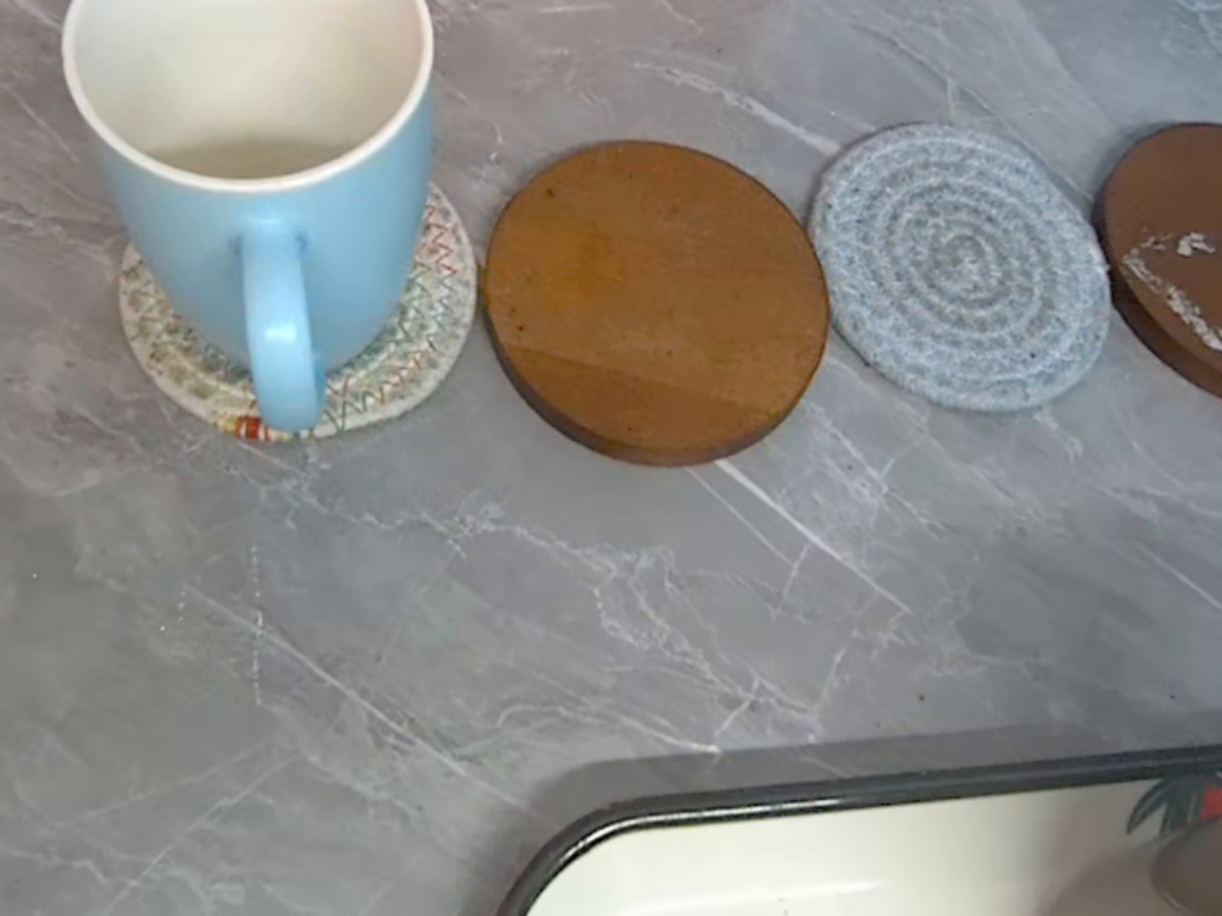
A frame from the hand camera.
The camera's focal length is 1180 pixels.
the brown wooden disc seen at (658, 294) breadth ... 11 cm
farther object (the light blue cup seen at (248, 23) | the brown wooden disc seen at (658, 294)) ... the brown wooden disc
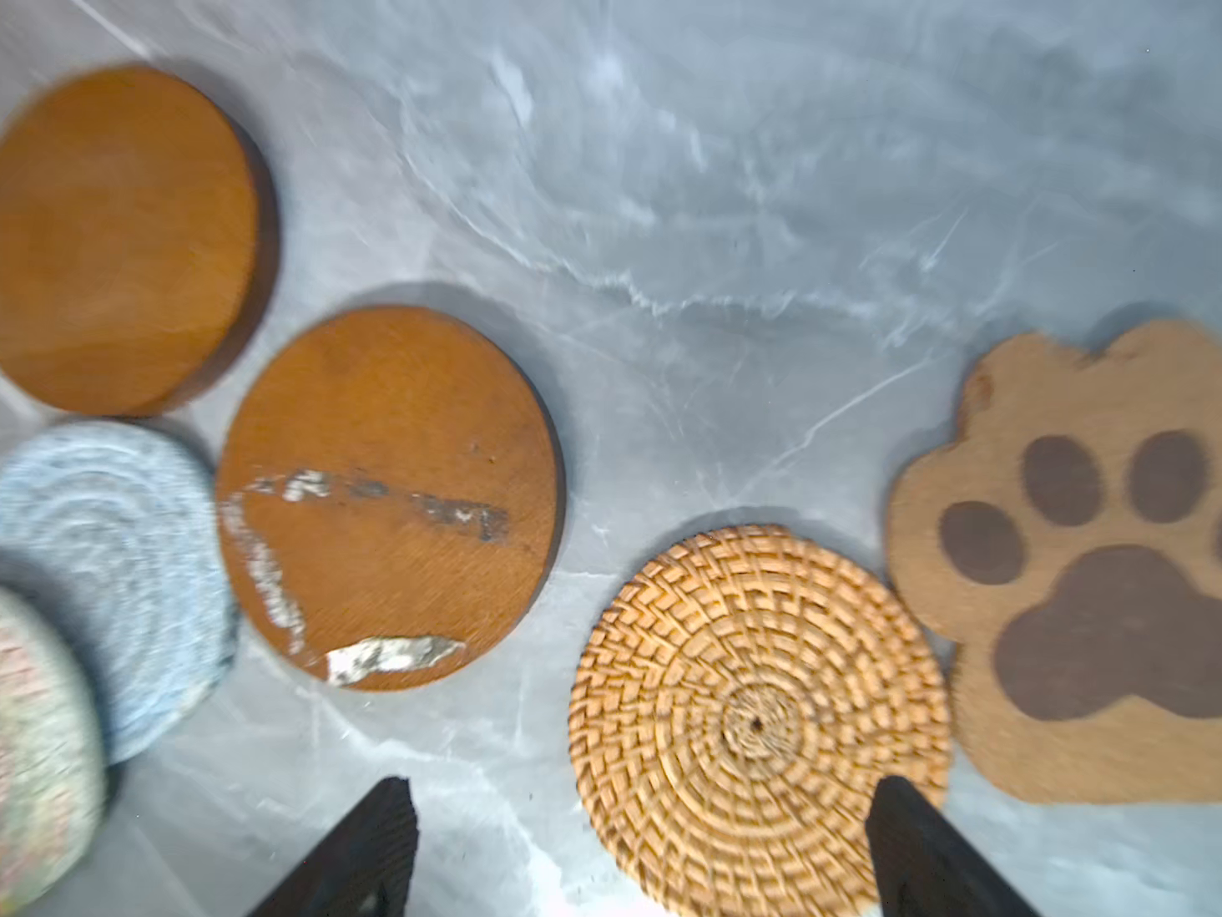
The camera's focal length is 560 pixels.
the scuffed brown wooden disc seen at (388, 468) breadth ... 11 cm
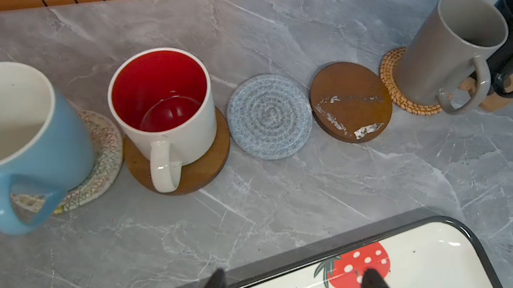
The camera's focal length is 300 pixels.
the grey woven round seen at (269, 112) breadth ... 10 cm
